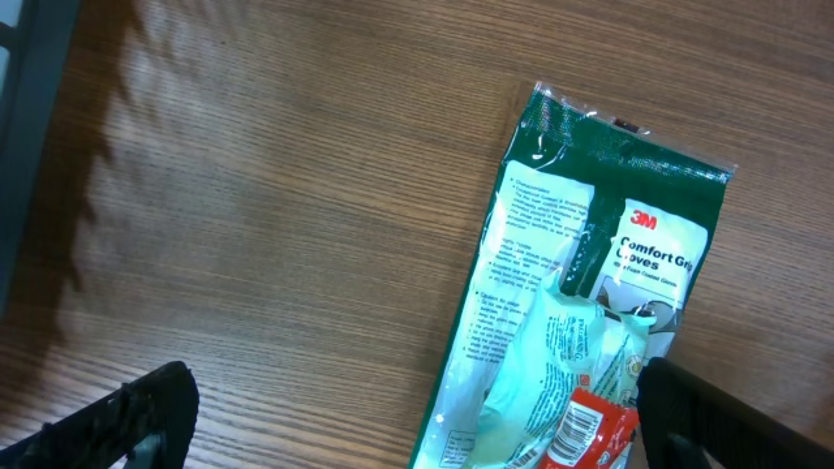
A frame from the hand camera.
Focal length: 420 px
Q1. Camera-to-packet at pixel [589, 180] range?
A1. Approximately 24.3cm.

Q2. Give me the side offset to the packet at pixel [589, 180], measured from the fingertips.
A2. Roughly 9.9cm to the right.

